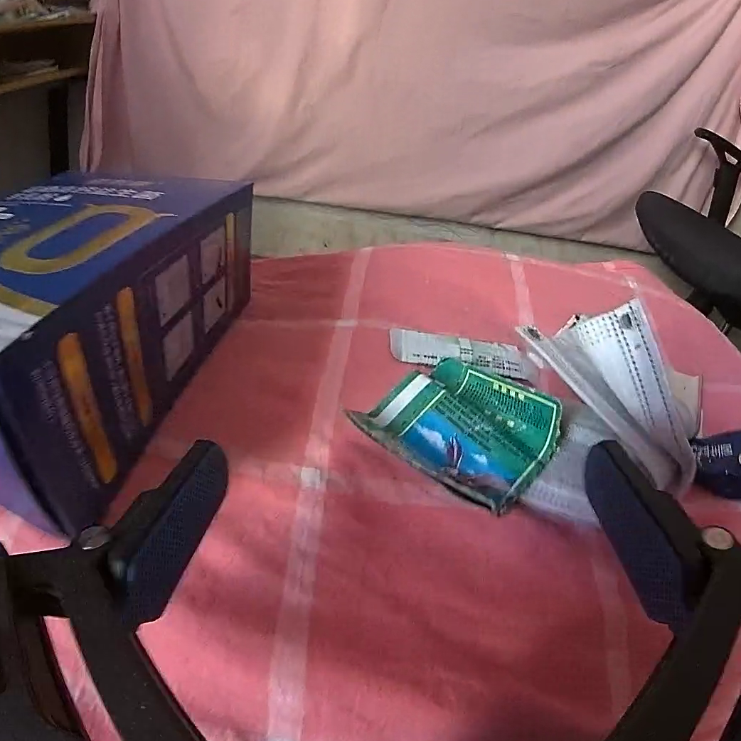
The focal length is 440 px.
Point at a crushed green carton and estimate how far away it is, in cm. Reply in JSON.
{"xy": [472, 431], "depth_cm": 16.7}
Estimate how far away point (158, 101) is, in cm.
92.4
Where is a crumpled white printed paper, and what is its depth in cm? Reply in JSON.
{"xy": [620, 369], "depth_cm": 14.7}
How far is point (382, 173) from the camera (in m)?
1.080
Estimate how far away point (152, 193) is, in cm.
18.0
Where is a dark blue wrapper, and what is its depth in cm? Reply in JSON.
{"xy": [730, 468], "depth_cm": 16.5}
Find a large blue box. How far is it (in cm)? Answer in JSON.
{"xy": [45, 312], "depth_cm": 8.3}
